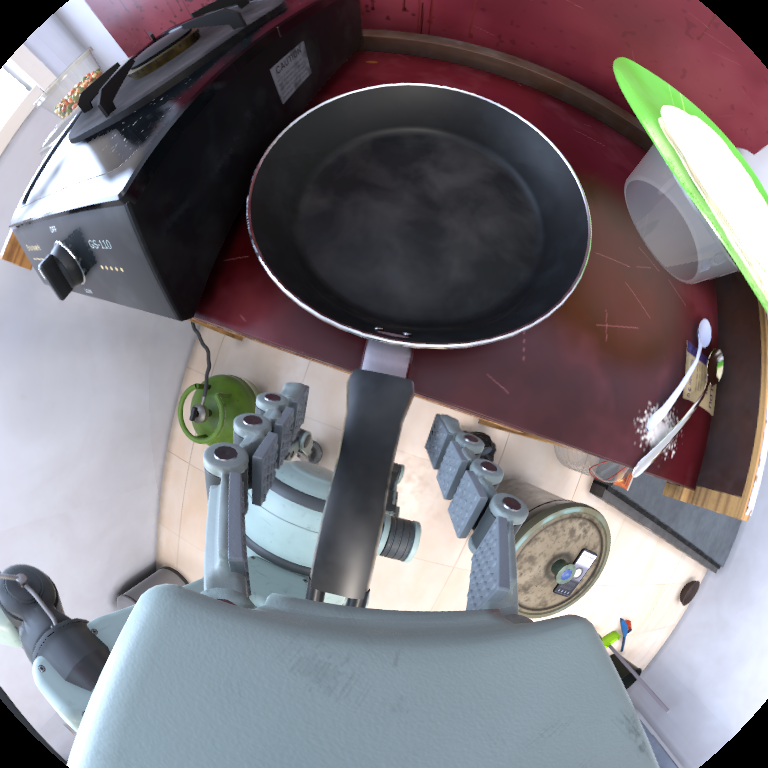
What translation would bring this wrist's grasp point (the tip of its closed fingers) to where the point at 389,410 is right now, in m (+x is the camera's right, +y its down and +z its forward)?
(0.010, -0.011, -0.007)

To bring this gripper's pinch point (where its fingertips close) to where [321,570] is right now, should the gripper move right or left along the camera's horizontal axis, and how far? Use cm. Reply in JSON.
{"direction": "left", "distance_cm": 2.4}

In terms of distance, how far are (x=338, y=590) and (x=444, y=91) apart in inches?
14.17

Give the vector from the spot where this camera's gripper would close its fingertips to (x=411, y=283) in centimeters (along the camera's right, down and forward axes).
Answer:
(2.6, -9.2, 4.7)

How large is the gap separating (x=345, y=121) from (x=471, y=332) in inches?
8.22

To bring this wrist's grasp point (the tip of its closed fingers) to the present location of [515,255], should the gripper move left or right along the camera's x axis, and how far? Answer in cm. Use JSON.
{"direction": "right", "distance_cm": 10.5}

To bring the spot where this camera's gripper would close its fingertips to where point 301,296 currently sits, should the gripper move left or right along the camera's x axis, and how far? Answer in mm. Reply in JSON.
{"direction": "left", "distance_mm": 38}

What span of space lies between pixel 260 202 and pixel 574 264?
0.211 metres

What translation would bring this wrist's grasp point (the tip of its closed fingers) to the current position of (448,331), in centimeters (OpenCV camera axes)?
(4.6, -5.5, 2.8)

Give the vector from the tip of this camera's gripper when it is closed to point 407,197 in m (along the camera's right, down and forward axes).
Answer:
(0.025, -0.167, 0.051)

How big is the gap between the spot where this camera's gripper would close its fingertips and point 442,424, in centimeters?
3.8

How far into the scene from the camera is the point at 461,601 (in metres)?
1.018

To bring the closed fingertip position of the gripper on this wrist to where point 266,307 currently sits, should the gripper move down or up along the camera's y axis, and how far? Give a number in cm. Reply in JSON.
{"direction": "up", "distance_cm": 7.9}

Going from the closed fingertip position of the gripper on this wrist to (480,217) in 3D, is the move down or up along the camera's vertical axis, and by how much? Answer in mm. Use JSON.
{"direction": "up", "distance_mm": 151}

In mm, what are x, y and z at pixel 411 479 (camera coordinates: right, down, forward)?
(101, 350, 1056)

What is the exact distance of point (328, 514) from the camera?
13.4cm

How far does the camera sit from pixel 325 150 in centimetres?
19.5

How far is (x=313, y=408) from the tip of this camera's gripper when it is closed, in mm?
969

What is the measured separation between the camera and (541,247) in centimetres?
19.0

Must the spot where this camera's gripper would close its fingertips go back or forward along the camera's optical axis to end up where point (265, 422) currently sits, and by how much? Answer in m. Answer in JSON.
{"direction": "back", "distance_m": 0.041}
